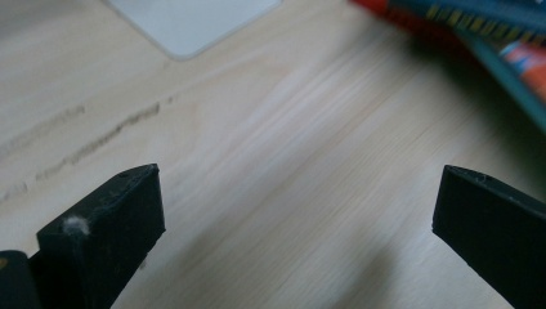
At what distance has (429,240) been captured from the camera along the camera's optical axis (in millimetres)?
114

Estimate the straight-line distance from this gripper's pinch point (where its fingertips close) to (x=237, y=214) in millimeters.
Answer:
30

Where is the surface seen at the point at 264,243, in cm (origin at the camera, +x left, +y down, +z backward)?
(0.3, 3.6, -11.1)

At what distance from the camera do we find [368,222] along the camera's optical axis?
117mm

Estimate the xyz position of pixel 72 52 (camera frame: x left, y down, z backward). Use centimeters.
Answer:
(11.4, -5.8, -15.8)

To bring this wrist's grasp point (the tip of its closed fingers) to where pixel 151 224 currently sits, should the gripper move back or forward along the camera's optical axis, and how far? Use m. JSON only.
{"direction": "back", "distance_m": 0.037}

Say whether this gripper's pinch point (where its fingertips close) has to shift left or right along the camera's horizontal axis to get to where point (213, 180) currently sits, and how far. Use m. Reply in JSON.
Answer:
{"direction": "left", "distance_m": 0.036}

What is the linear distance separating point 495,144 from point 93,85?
208 millimetres

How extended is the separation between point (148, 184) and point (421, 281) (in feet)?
0.343

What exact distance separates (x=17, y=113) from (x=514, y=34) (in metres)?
0.235

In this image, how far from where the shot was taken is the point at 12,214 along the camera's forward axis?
0.113 meters

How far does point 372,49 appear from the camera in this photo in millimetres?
167

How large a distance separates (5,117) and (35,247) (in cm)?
7.2

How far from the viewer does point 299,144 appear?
5.27 inches

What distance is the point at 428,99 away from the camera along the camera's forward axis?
5.90 inches

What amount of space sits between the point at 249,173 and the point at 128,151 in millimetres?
57

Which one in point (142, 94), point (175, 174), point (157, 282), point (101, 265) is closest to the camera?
point (101, 265)

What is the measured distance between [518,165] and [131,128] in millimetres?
186

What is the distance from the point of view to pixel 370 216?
118 millimetres

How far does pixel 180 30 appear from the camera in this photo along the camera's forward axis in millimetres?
169

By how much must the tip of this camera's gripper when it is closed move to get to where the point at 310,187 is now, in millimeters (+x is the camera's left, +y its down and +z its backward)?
(-7, 7, -10)

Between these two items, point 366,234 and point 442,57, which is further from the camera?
point 442,57

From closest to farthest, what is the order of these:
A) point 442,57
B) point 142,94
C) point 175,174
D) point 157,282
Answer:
point 157,282, point 175,174, point 142,94, point 442,57

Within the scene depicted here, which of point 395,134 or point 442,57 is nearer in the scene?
point 395,134

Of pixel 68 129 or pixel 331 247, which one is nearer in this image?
pixel 331 247

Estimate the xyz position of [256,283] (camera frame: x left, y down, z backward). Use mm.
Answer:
(6, 48, -104)

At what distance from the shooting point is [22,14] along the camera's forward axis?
0.564 feet
